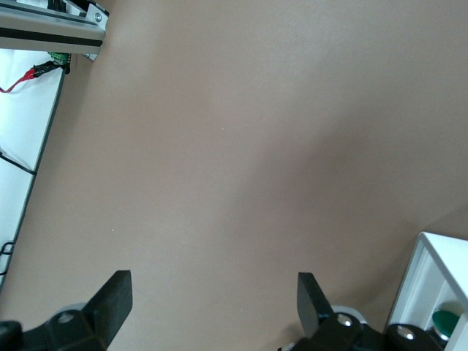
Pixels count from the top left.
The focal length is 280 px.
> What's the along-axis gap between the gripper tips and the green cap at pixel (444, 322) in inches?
9 inches
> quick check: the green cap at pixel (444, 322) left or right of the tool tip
Right
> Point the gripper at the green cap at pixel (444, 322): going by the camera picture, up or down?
Down
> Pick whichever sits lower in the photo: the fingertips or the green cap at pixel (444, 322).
The green cap at pixel (444, 322)
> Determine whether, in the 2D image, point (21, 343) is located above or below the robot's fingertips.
Below
